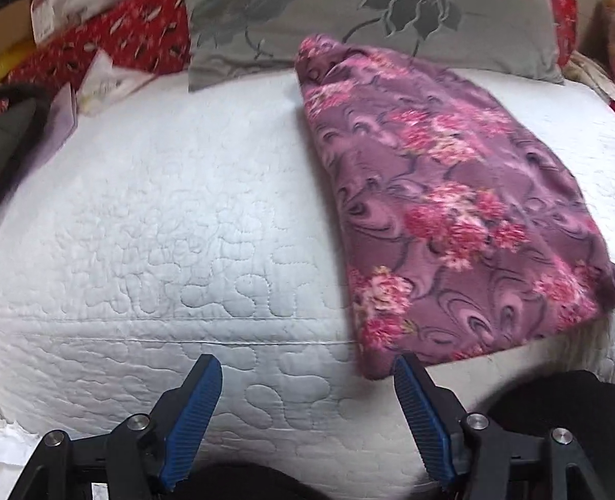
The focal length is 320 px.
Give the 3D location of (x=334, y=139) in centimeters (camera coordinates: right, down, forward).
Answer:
(1.9, -8.2, 22.0)

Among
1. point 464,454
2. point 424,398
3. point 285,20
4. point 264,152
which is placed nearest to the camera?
point 464,454

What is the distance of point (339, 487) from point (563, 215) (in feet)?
0.803

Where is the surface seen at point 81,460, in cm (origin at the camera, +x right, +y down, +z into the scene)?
(-6.1, 5.3, 5.2)

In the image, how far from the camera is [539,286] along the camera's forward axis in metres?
0.158

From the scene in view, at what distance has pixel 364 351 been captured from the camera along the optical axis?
0.157 m

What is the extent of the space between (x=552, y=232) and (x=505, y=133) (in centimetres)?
11.7

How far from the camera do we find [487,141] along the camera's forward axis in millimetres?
218

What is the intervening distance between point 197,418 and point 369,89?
0.259 metres

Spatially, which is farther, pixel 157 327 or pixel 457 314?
pixel 157 327

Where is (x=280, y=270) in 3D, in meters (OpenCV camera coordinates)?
(-0.017, 0.013, 0.199)

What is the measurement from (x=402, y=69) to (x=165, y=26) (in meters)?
0.489

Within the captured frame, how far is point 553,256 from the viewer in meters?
0.162

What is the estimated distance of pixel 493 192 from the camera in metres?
0.178

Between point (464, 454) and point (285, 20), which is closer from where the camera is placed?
point (464, 454)

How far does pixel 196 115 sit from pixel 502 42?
1.578 feet

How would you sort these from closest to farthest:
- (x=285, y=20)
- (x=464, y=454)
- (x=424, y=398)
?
(x=464, y=454) → (x=424, y=398) → (x=285, y=20)

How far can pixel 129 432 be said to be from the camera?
0.062 m

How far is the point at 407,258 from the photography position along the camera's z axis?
170 millimetres

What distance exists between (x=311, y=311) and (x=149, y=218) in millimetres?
162

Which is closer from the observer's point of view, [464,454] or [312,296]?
[464,454]

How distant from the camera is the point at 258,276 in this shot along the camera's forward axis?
0.200 meters

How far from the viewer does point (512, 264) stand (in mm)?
164
